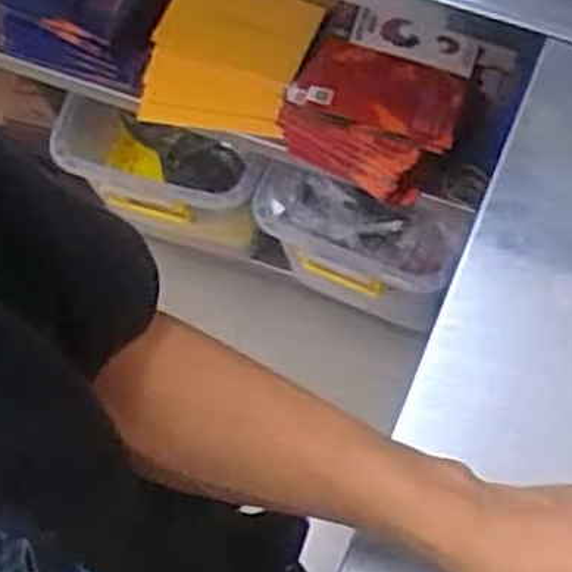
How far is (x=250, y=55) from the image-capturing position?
108.9cm

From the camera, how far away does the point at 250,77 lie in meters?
1.088

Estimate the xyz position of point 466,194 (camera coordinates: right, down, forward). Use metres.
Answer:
(0.198, -0.100, 1.020)

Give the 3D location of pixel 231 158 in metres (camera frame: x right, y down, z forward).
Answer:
(-0.070, -0.173, 1.319)

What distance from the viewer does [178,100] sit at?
1110 millimetres

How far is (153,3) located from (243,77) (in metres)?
0.146

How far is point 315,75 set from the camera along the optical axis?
3.377 feet

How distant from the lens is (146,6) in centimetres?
113.6

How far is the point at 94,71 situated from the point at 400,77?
0.359 m

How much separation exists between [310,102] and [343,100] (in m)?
0.034

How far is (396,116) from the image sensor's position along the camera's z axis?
0.992m

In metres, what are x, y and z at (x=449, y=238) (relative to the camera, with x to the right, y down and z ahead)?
(0.201, -0.058, 1.146)

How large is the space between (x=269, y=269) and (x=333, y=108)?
42.2 centimetres

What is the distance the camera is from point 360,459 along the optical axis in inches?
18.06

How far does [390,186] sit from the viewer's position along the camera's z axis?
1.022 metres

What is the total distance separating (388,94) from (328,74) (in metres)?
0.070

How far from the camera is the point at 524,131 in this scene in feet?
2.134
